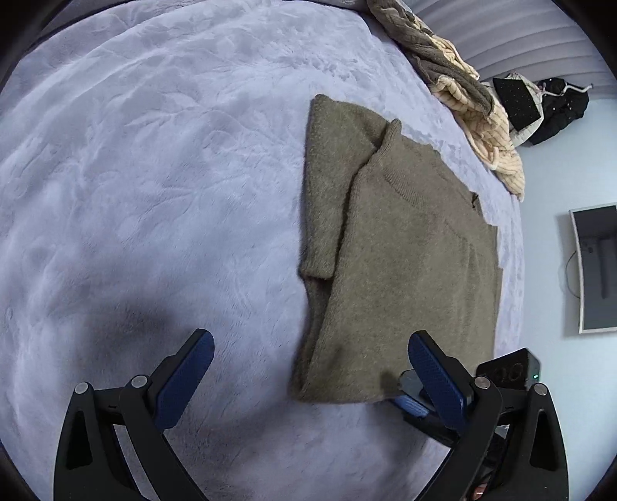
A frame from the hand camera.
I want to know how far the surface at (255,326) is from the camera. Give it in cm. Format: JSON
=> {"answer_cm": 13.6}
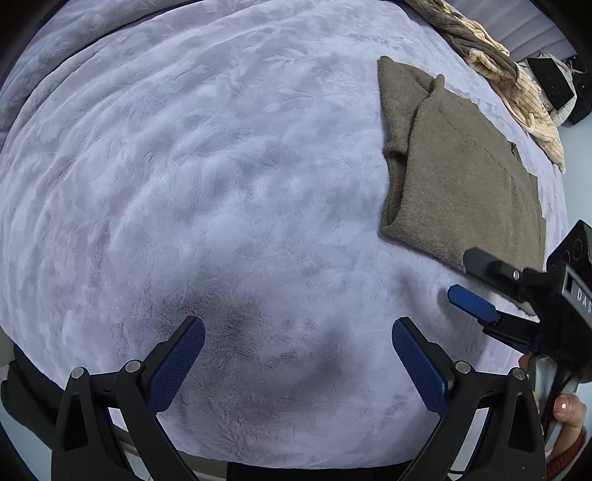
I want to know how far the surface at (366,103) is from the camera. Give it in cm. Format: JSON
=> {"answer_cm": 19.4}
